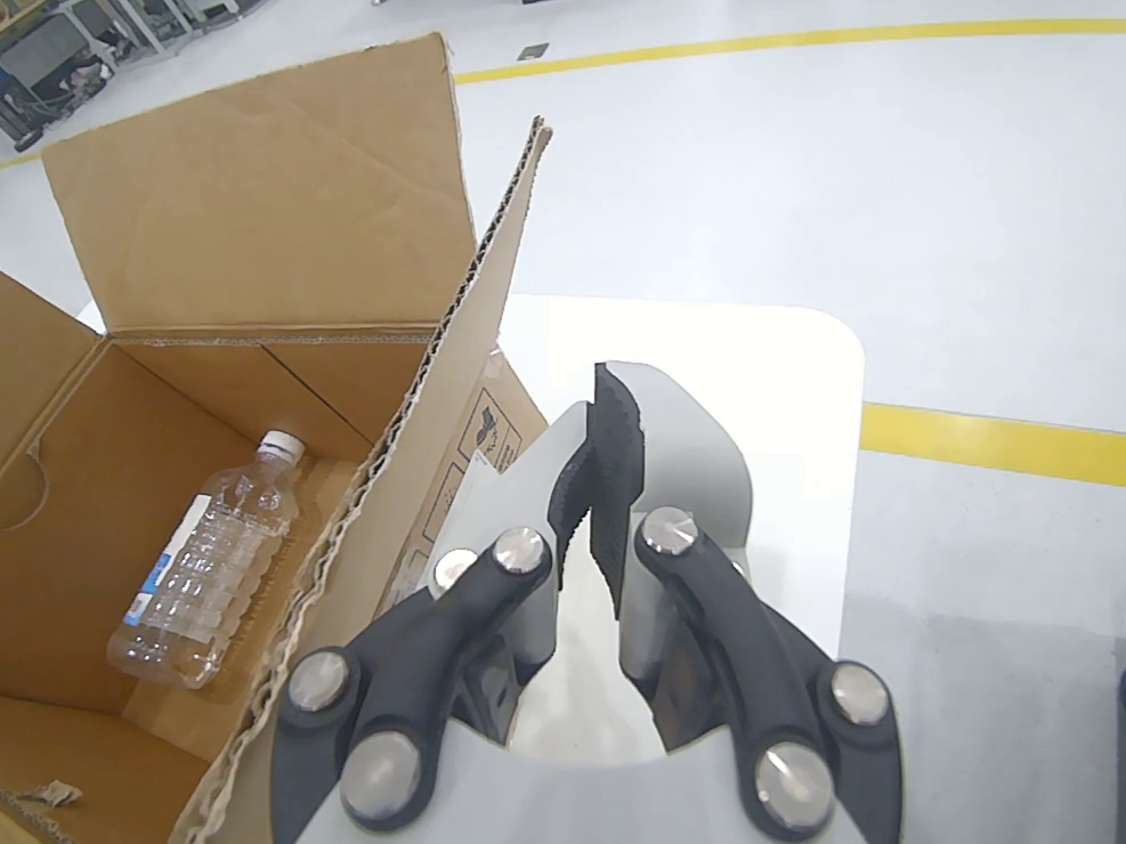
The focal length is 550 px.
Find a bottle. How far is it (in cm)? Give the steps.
Pixel: (181, 621)
Edges: (174, 533), (259, 584)
Size in the image = √((259 − 174)² + (584 − 533)²) = 99 px
Physical size ≈ 6.5 cm
Depth = focal length × physical size ÷ size in the image = 550 × 6.5 ÷ 99 = 36.1 cm
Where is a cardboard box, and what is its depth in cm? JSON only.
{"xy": [273, 244], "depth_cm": 28.1}
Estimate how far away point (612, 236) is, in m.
1.437
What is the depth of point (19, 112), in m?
3.656
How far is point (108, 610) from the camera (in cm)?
37.4
